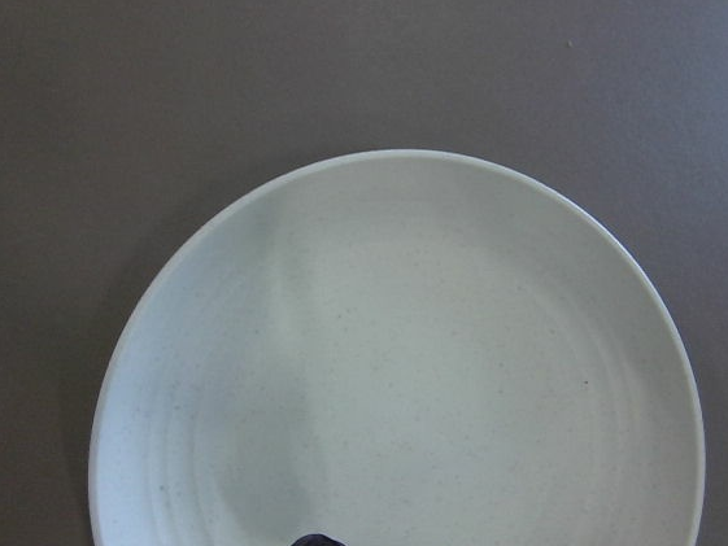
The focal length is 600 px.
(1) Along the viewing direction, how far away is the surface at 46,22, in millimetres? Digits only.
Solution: 215
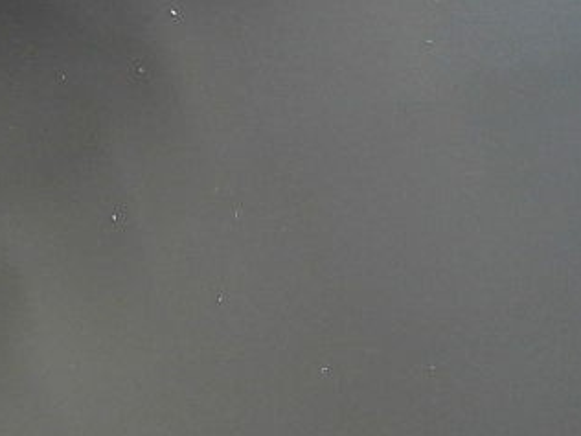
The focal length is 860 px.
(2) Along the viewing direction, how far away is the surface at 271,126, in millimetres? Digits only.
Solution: 435
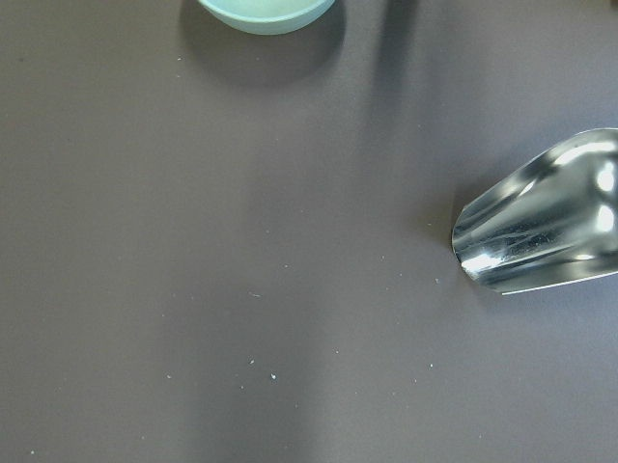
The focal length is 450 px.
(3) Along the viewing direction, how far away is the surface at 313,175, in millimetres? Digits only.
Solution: 347
